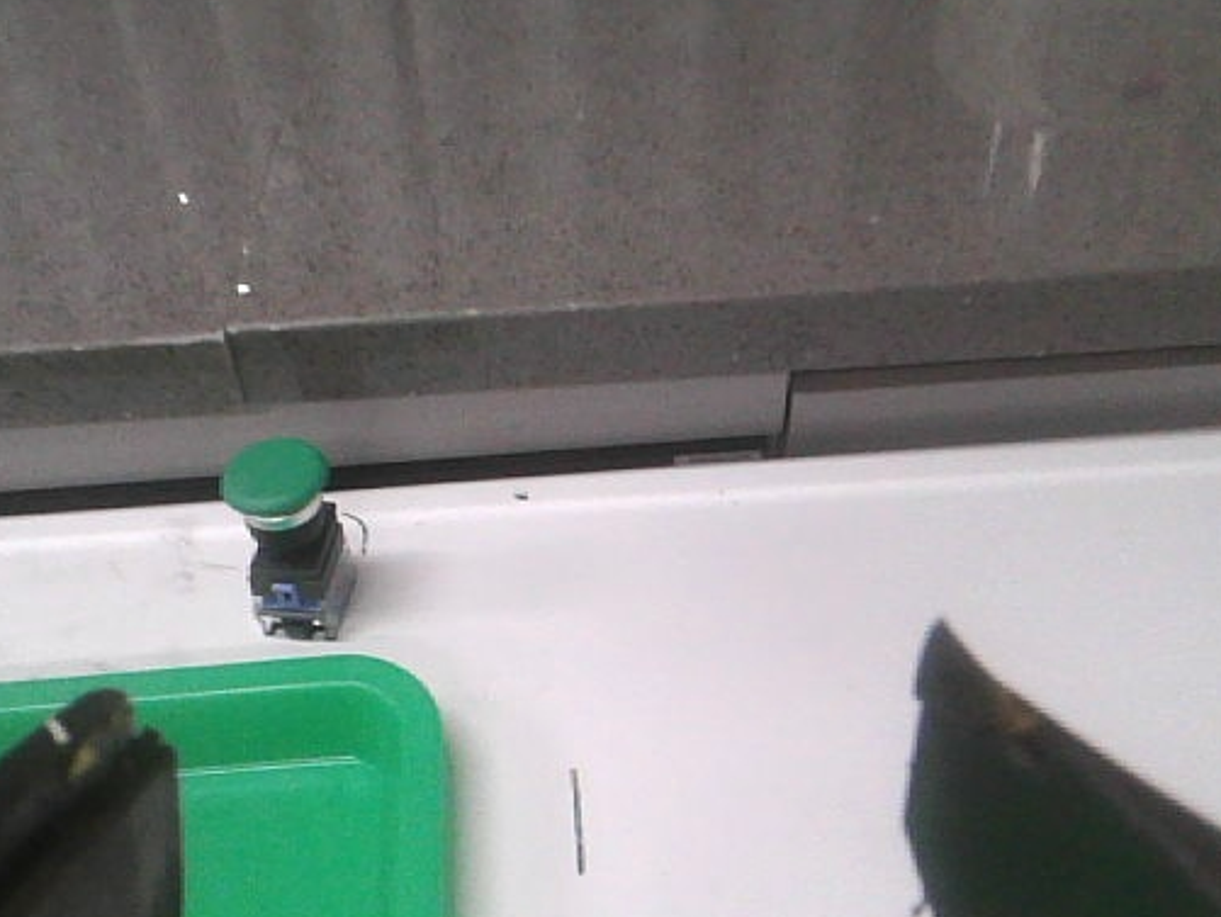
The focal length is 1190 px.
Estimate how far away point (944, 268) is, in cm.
46.4
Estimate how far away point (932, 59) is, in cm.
60.1
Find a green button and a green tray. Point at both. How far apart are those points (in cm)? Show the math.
Green button: pixel (276, 477), depth ~ 42.3 cm
Green tray: pixel (312, 760), depth ~ 41.6 cm
Gap in the image plane ~ 9.8 cm
Depth gap = 42.3 - 41.6 = 0.7 cm
Total distance = sqrt(gap in the image plane**2 + depth gap**2) = sqrt(9.8**2 + 0.7**2) = 9.8 cm
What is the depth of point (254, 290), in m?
0.478
